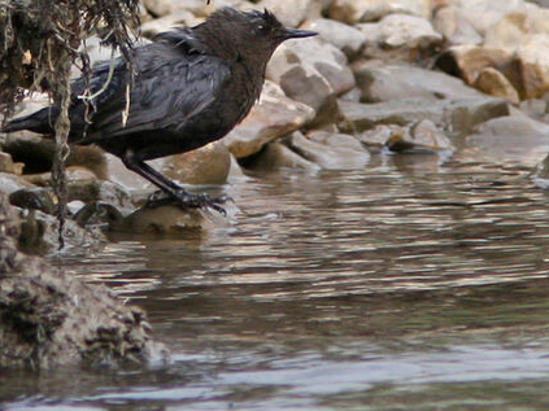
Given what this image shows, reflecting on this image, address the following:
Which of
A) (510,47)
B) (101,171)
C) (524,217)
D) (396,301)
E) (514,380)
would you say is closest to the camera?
(514,380)

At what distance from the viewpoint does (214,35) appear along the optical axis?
7857 millimetres

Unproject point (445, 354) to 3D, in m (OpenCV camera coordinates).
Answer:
(0.55, 0.48, 4.80)

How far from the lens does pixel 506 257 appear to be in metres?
6.52

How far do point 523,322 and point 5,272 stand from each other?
1804 millimetres

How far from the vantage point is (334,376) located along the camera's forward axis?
457 centimetres

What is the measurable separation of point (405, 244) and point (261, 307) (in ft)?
4.84

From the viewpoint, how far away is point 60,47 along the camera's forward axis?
5.85 m

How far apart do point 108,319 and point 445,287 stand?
5.45 feet

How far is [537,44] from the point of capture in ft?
41.5

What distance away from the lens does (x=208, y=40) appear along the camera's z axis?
786 centimetres

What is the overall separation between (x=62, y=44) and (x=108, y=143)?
1990mm

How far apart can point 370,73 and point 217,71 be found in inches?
171

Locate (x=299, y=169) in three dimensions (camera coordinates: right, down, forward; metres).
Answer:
(0.16, -0.24, 9.85)

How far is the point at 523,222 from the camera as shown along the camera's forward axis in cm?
743

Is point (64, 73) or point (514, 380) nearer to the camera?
point (514, 380)

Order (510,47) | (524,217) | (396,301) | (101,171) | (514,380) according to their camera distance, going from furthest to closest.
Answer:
1. (510,47)
2. (101,171)
3. (524,217)
4. (396,301)
5. (514,380)

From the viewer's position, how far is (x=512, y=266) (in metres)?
6.31

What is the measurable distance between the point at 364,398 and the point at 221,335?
967 millimetres

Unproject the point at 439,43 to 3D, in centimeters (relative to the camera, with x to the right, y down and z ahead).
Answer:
(142, -139, 1283)

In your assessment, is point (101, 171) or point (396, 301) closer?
point (396, 301)

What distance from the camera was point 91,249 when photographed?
7009 millimetres

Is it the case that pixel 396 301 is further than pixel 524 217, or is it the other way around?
pixel 524 217
